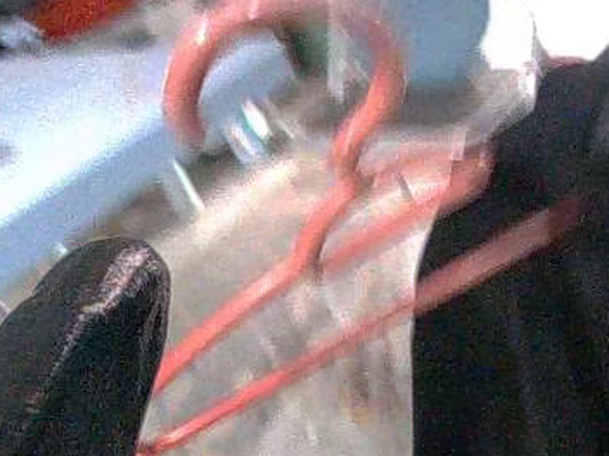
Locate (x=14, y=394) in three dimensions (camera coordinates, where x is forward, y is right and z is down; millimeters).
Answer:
(66, -26, 15)

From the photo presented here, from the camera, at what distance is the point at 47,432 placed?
0.066m

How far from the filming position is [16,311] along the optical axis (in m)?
0.080

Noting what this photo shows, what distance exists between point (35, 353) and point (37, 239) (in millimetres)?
456

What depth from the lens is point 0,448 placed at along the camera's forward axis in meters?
0.061

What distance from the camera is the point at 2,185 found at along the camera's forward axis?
1.802ft

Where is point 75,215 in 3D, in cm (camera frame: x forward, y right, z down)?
(52.1, -16.5, -0.9)

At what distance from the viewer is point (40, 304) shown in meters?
0.079

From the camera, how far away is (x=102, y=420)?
0.077m

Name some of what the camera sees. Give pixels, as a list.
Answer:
- hook (383, 94)

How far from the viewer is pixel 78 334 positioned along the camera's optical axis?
0.074m

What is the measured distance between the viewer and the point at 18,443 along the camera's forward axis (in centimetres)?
6.2
